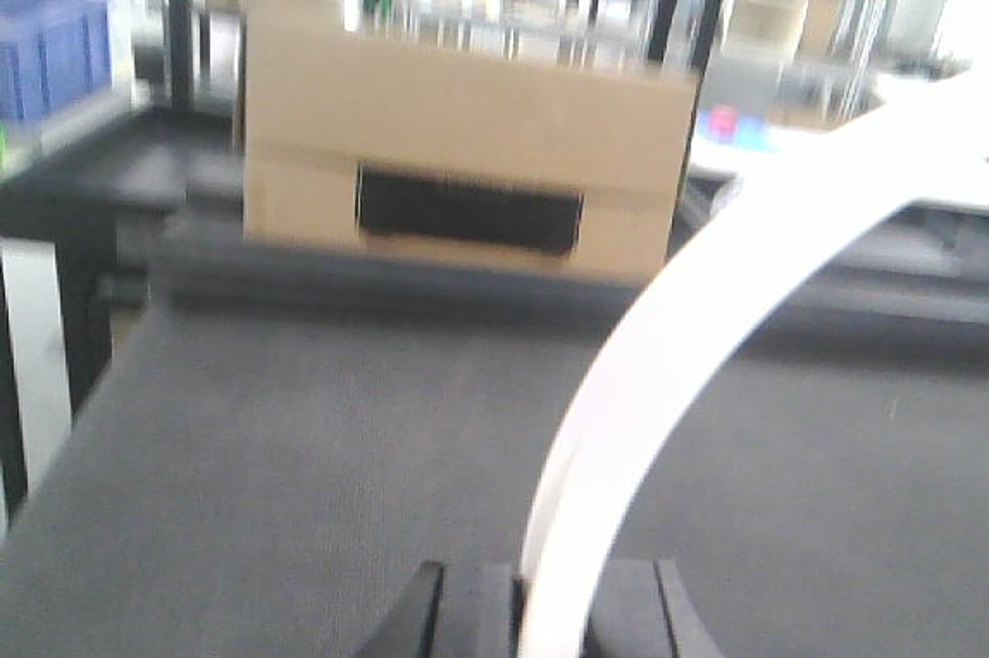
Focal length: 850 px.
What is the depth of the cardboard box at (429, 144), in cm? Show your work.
True size ≈ 43.7 cm
Endpoints: (248, 123), (679, 174)
Size in the image = √((679 - 248)² + (174 - 123)²) = 434 px
Distance = focal length · true size / size in the image = 850 · 43.7 / 434 = 85.6 cm
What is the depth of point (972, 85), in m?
0.09
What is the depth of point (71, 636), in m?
0.50
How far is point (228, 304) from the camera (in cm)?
87.6
